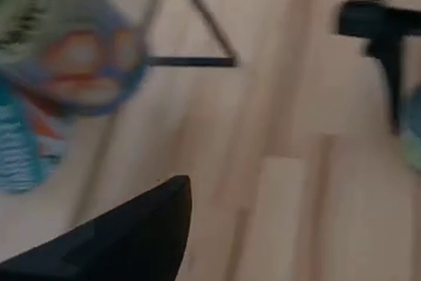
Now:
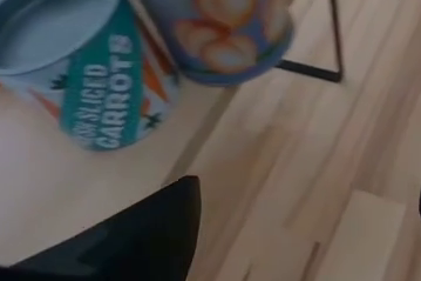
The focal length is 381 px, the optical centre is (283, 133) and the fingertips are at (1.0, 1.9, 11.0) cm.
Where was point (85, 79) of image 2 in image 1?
out of view
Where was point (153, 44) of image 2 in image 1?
[33, 98]
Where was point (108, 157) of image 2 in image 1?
[27, 195]
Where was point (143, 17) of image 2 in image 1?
[18, 76]
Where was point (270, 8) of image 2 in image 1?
[117, 50]
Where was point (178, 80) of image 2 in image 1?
[69, 118]
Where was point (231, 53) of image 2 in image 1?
[99, 90]
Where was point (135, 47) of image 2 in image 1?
[13, 110]
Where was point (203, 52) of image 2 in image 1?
[76, 95]
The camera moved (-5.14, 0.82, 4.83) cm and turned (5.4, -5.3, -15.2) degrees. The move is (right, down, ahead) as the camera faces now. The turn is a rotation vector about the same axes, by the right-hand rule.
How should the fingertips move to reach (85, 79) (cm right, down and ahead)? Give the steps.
In image 1: out of view, so can't triangulate
Depth by eye: about 14.3 cm
Right of the camera = (x - centre x) * depth / focal length = (85 - 283) * 14.3 / 381 = -7.4 cm
Down from the camera = (y - centre y) * depth / focal length = (79 - 133) * 14.3 / 381 = -2.0 cm
Offset = (right, down, depth) - fingertips = (-7.4, -2.0, 14.3) - (1.0, 1.9, 11.0) = (-8.4, -3.9, 3.3) cm
Between the fingers? no
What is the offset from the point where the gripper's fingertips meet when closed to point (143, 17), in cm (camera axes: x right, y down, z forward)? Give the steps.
In image 1: (18, 76)
Lens distortion: small
With the camera's turn undone = (18, 76) rotated by (-5.4, 5.3, 15.2) degrees = (88, 56)
Disparity in x = 88 - 143 = -55 px
Pixels from centre = 88 - 283 = -195 px
Depth = (focal length * move right - pixels from centre * move ahead) / disparity = (381 * (-5.14) - (-195) * 4.83) / (-55) = (-1958.34 - (-941.85)) / (-55) = -1016.49 / (-55) = 18.5 cm
Right of the camera = (x - centre x) * depth / focal length = (143 - 283) * 18.5 / 381 = -6.8 cm
Down from the camera = (y - centre y) * depth / focal length = (17 - 133) * 18.5 / 381 = -5.6 cm
Offset = (right, down, depth) - fingertips = (-6.8, -5.6, 18.5) - (1.0, 1.9, 11.0) = (-7.8, -7.5, 7.5) cm
Between the fingers? no
